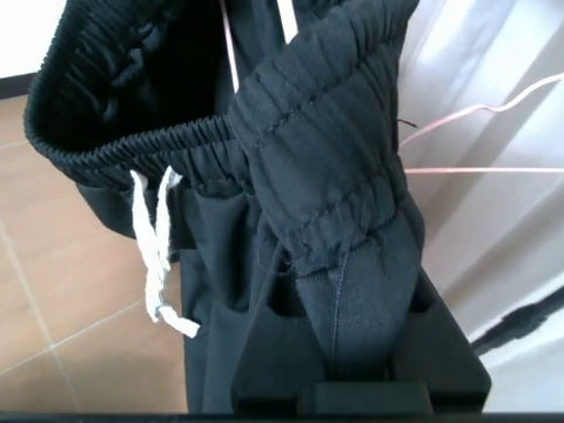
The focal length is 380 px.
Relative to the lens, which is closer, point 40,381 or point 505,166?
point 505,166

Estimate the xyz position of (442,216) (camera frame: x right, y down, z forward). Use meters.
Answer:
(0.356, 0.012, 0.808)

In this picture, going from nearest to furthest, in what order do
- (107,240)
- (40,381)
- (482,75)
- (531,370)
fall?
(482,75), (531,370), (40,381), (107,240)

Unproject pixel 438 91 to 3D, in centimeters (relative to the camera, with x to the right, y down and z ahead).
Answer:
(28.7, -22.0, 66.5)

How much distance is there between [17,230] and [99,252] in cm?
26.1

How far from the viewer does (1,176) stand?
137.0 cm

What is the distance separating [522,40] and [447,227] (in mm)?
409

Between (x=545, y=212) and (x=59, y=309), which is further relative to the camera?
(x=59, y=309)

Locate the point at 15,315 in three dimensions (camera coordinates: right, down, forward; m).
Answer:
(-0.757, 0.297, 1.110)

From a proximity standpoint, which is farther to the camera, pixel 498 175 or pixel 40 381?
pixel 40 381

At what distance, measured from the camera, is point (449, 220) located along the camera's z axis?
31.29 inches

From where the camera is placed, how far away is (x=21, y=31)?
4.929 feet

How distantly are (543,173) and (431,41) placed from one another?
29.1cm

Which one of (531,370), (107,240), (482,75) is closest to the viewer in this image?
(482,75)

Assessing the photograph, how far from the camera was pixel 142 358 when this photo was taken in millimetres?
1132

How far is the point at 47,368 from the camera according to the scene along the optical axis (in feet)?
3.457

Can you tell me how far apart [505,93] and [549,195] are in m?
0.185

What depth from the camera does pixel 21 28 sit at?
1.496m

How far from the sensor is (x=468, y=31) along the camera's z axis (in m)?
0.572

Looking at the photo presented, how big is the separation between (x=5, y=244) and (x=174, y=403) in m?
0.734

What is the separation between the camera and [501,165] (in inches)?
25.19

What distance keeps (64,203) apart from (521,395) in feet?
4.944

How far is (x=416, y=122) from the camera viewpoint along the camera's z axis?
74.8 centimetres
